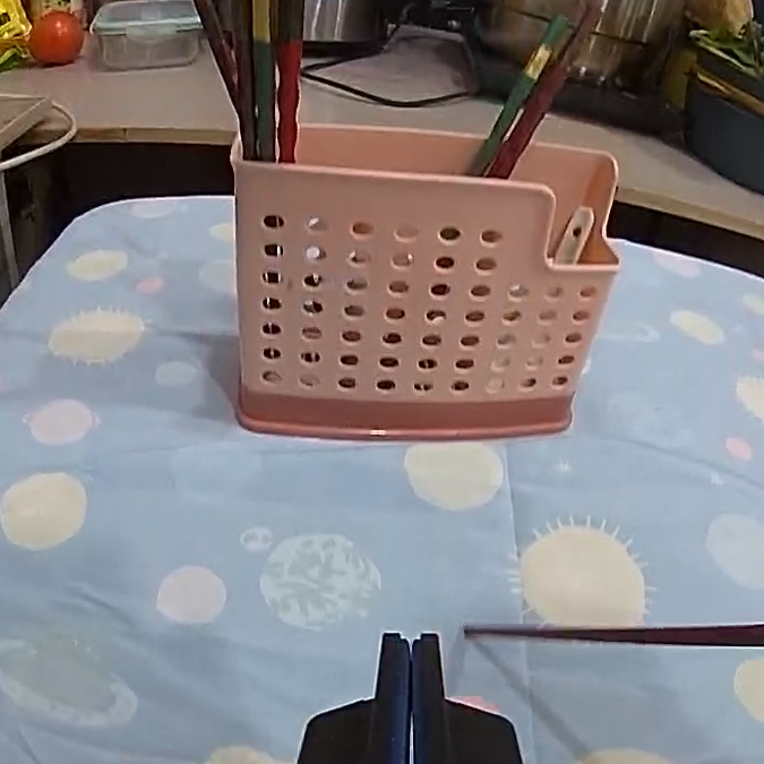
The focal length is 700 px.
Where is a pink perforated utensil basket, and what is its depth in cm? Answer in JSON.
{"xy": [406, 295], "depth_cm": 30.9}
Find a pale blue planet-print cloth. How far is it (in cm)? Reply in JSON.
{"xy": [85, 576], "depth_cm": 27.8}
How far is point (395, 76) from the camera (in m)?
0.77
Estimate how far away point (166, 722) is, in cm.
24.0
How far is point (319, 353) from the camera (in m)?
0.33
